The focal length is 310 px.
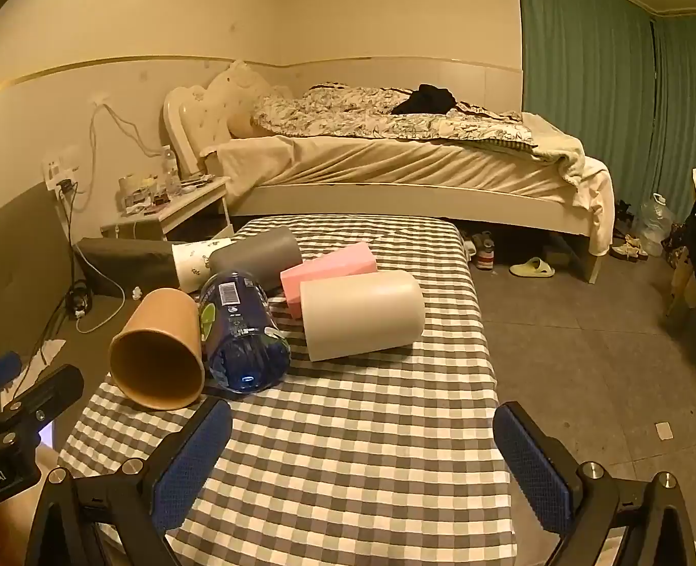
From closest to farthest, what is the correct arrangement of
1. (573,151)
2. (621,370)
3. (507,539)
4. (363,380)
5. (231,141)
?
(507,539)
(363,380)
(621,370)
(573,151)
(231,141)

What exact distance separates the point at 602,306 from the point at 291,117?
1.758 meters

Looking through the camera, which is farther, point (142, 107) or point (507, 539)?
point (142, 107)

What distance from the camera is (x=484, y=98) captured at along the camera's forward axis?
84.01 inches

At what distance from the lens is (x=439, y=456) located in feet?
0.616

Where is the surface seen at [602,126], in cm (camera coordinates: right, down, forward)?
(228.9, -152.4, 190.7)

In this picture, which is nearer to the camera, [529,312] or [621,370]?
[621,370]

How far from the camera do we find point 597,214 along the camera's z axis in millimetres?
1035

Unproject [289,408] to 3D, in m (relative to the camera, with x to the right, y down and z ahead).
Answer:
(-0.047, 0.099, 0.233)

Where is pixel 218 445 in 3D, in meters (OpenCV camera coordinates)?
(-0.044, 0.054, 0.090)

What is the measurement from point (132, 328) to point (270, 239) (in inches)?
7.60

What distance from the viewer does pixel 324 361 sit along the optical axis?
0.276 meters

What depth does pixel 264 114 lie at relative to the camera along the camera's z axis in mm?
1462

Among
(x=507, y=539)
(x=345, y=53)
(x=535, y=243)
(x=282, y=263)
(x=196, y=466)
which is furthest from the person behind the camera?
(x=345, y=53)

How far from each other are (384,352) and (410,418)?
74 mm

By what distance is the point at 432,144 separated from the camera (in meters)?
1.151

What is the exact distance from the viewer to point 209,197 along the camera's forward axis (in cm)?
118.2

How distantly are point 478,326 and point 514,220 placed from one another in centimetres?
107.9

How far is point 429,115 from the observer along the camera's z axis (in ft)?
4.126

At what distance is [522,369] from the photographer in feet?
2.798

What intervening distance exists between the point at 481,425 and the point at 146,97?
1.647 metres

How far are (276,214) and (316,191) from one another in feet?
0.741

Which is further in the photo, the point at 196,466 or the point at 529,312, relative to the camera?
the point at 529,312
